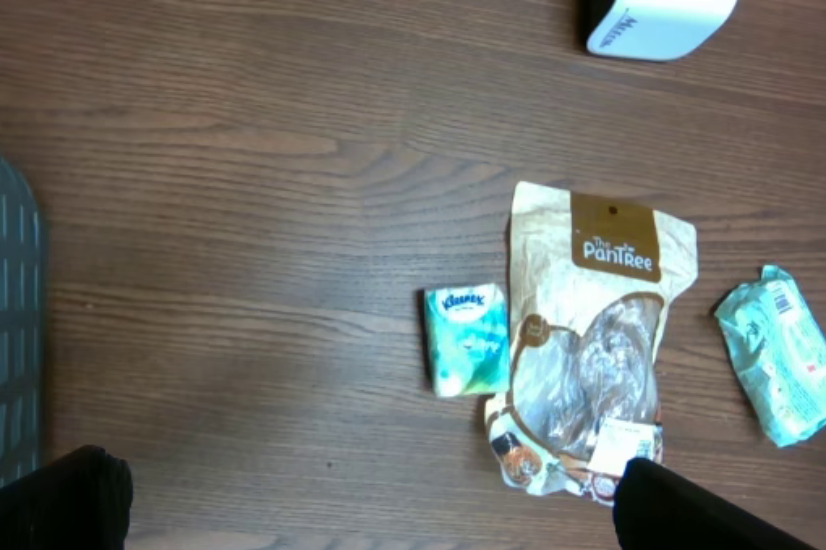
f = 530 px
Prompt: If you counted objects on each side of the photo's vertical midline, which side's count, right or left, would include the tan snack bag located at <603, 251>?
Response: right

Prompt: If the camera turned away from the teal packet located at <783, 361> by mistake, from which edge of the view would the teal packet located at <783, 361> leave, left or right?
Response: right

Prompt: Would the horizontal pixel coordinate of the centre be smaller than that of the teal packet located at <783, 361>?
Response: yes

